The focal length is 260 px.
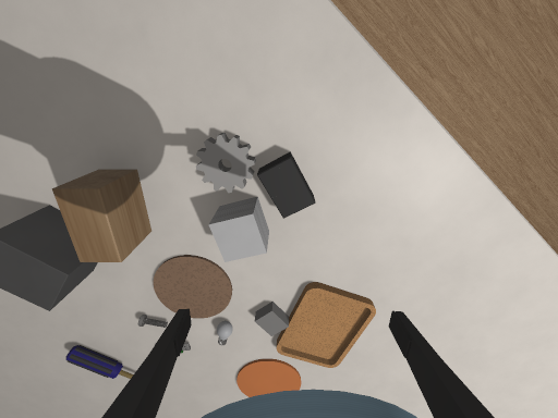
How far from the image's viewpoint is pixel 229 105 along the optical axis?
248 millimetres

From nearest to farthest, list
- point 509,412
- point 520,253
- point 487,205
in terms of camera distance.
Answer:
point 487,205, point 520,253, point 509,412

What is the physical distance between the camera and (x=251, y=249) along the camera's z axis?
10.28 inches

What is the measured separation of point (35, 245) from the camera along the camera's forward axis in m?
0.252

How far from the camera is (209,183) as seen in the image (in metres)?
0.281

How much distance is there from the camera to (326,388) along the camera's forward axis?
41.8cm

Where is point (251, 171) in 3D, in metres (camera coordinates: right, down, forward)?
(-0.028, -0.038, 0.265)

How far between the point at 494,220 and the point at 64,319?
56.7cm

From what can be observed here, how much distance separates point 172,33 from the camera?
8.88 inches

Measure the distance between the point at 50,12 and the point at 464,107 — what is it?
1294 millimetres

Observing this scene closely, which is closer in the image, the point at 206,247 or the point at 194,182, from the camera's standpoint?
the point at 194,182

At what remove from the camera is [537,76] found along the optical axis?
1013 millimetres

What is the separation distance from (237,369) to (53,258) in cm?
29.5

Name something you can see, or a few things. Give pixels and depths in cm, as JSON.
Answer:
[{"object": "block", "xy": [286, 185], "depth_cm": 25.3}, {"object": "gear", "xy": [217, 167], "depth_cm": 25.7}, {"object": "bulb", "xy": [223, 332], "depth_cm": 34.4}, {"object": "tray", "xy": [325, 324], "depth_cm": 35.8}, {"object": "coaster", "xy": [193, 285], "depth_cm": 33.4}]

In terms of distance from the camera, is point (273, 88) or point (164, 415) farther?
point (164, 415)

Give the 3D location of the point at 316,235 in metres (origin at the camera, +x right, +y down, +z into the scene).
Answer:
(0.044, 0.031, 0.304)

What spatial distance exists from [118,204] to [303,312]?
256 mm

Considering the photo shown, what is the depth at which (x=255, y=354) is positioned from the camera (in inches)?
15.35
